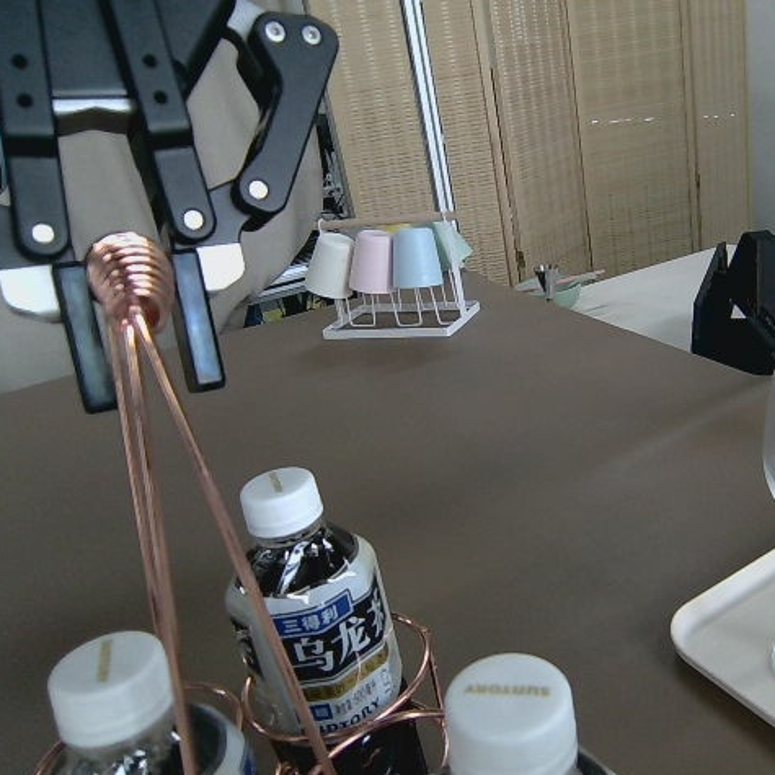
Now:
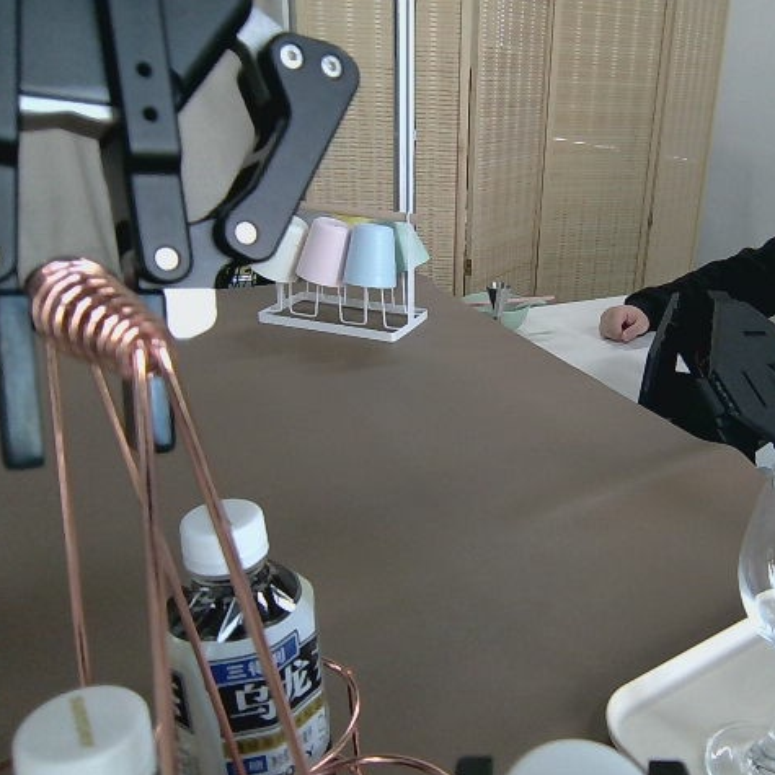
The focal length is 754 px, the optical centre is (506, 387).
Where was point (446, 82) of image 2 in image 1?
[469, 84]
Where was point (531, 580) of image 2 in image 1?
[593, 525]
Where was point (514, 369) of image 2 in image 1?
[567, 341]
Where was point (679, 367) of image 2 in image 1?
[735, 314]
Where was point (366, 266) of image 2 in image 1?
[412, 268]
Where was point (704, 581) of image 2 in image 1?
[765, 503]
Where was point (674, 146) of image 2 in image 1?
[710, 102]
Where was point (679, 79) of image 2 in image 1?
[704, 34]
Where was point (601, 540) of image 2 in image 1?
[660, 481]
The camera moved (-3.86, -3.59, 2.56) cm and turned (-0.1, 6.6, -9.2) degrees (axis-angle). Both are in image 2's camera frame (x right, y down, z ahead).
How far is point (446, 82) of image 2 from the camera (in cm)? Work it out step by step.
In image 1: (469, 84)
Lens distortion: small
With the camera's turn undone = (469, 84) rotated by (0.1, -6.6, 9.2) degrees = (431, 71)
Disparity in x = 431 − 446 = -15 px
Pixels from centre = 431 − 506 = -75 px
Depth = (focal length × move right − pixels from centre × move ahead) / disparity = (754 × (-3.86) − (-75) × 2.56) / (-15) = (-2910.44 − (-192)) / (-15) = -2718.44 / (-15) = 181.2 cm
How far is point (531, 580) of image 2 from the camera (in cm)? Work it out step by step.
In image 1: (593, 525)
Lens distortion: small
With the camera's turn undone = (593, 525) rotated by (0.1, -6.6, 9.2) degrees = (483, 528)
Disparity in y = 528 − 580 = -52 px
Pixels from centre = 528 − 387 = 141 px
Depth = (focal length × move down − pixels from centre × move ahead) / disparity = (754 × (-3.59) − 141 × 2.56) / (-52) = (-2706.86 − 360.96) / (-52) = -3067.82 / (-52) = 59.0 cm
